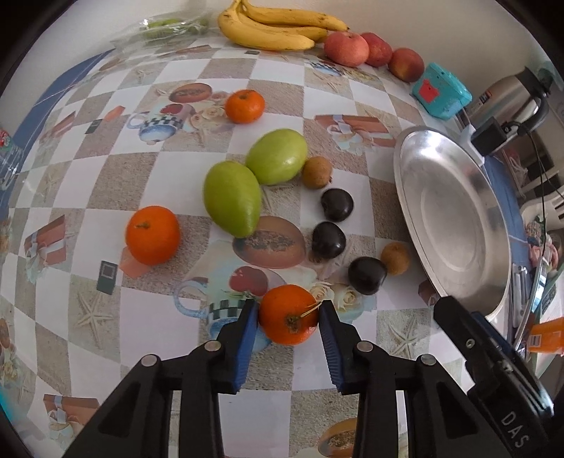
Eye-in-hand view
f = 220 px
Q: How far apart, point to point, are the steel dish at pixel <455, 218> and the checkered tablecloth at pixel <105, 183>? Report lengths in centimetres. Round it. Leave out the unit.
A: 38
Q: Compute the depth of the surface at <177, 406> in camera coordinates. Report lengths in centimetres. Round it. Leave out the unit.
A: 11
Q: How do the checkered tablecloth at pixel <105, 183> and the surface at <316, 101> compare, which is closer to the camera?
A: checkered tablecloth at pixel <105, 183>
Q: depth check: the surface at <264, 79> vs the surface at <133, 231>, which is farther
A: surface at <264, 79>
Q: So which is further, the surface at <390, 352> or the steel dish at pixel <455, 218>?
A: steel dish at pixel <455, 218>
